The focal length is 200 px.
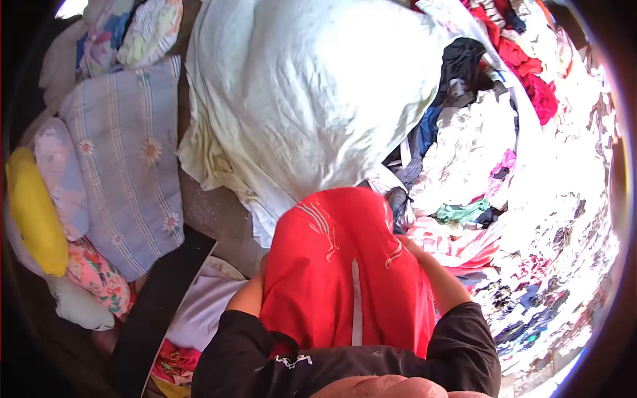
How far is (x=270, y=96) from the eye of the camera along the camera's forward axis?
0.817 metres

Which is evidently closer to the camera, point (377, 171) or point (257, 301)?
point (257, 301)

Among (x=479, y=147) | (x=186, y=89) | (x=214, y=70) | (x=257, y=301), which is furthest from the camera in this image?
(x=186, y=89)

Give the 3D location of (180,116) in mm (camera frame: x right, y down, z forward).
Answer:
(-860, -467, 1039)

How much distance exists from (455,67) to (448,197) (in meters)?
0.580

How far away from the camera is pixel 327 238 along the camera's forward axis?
0.653 metres

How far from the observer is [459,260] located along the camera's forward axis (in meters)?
0.886

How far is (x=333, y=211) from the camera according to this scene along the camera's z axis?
0.778 meters

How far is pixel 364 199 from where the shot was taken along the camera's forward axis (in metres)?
0.661

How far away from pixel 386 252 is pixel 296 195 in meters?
0.625

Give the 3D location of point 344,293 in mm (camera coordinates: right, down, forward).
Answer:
(86, 303, 530)

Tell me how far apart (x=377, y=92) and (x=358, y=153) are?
279 mm

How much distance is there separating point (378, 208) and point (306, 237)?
251mm

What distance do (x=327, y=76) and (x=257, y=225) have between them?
3.043ft

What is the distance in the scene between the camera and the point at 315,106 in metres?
0.804

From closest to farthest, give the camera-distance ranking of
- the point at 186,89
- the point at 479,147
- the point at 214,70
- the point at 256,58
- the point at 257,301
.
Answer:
1. the point at 257,301
2. the point at 479,147
3. the point at 256,58
4. the point at 214,70
5. the point at 186,89

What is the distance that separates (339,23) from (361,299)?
944 mm

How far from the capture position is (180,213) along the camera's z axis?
4.230ft

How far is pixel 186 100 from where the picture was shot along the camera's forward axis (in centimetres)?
98.0

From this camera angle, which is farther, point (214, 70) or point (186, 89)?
point (186, 89)

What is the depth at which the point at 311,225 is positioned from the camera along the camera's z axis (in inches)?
26.73

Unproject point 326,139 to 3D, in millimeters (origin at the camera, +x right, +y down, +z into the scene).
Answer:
(56, -221, 902)

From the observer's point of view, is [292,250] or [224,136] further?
[224,136]
